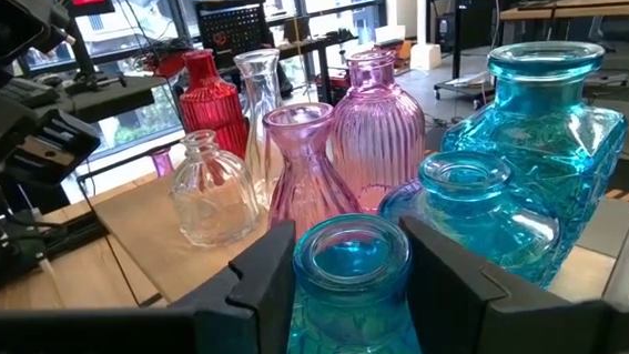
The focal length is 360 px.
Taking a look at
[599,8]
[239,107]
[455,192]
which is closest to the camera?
[455,192]

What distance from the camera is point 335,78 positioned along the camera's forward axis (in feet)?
10.98

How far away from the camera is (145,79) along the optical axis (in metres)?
1.04

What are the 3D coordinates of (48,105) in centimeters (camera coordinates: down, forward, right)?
(-17.3, 87.1, -65.0)

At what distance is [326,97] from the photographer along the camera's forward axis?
3415 mm

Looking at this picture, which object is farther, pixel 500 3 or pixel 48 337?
pixel 500 3

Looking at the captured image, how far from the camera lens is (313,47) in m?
2.74

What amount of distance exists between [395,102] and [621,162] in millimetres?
2569

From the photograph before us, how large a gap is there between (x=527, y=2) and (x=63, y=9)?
3186 millimetres

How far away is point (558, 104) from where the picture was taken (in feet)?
0.52

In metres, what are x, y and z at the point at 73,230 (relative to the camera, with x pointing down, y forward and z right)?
(0.088, 0.596, -0.400)

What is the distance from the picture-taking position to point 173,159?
50.3 centimetres

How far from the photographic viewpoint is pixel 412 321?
96 mm

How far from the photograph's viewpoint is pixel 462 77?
3574 millimetres

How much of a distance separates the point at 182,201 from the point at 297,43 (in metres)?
2.60

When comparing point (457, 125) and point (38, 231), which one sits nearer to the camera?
point (457, 125)

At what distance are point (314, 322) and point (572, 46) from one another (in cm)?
17.2

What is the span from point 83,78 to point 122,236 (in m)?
0.90

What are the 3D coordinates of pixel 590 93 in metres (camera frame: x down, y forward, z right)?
(-0.626, 2.668, 2.077)

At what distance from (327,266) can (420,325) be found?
0.03 meters

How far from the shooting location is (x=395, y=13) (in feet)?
16.53

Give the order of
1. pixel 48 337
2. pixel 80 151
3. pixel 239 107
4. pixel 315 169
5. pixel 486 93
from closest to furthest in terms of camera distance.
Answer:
pixel 48 337 < pixel 315 169 < pixel 80 151 < pixel 239 107 < pixel 486 93

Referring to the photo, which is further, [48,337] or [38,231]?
[38,231]
